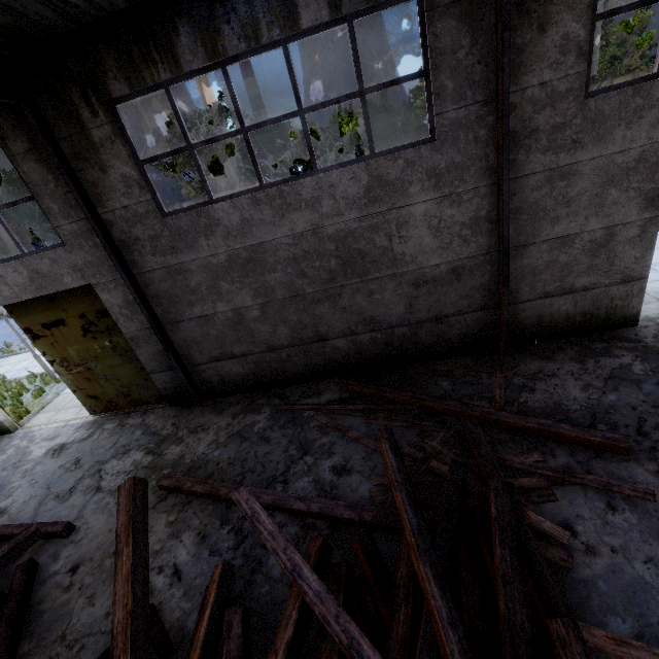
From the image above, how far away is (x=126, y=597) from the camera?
326 centimetres

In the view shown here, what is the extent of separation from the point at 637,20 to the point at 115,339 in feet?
155

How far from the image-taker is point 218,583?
4555mm

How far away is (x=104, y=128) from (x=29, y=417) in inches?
406

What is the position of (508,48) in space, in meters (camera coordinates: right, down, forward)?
(2.74, -4.30, 5.05)

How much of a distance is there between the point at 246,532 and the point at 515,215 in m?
7.66

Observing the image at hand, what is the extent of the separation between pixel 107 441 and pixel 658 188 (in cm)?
1358

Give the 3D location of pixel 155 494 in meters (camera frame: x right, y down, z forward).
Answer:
(-3.59, 3.42, 6.82)

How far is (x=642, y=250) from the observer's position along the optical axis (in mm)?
6668

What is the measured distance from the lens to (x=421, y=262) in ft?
23.1

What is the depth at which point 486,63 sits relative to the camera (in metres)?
5.35

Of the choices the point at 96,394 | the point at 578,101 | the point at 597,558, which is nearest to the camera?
the point at 597,558

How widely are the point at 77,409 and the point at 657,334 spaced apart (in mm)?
16157

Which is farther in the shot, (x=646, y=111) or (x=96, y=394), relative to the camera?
(x=96, y=394)

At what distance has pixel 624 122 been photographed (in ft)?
18.5

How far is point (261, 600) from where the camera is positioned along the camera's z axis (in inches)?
184

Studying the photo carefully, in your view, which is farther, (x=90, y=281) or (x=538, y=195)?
(x=90, y=281)

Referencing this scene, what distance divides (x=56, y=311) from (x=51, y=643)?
22.4 ft

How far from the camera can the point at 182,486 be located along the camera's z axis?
21.5 ft

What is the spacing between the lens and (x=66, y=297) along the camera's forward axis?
816 centimetres

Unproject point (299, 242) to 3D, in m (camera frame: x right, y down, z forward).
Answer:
(-0.64, -1.84, 6.96)

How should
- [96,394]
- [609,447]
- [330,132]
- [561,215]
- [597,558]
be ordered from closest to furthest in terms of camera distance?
[597,558]
[609,447]
[561,215]
[96,394]
[330,132]
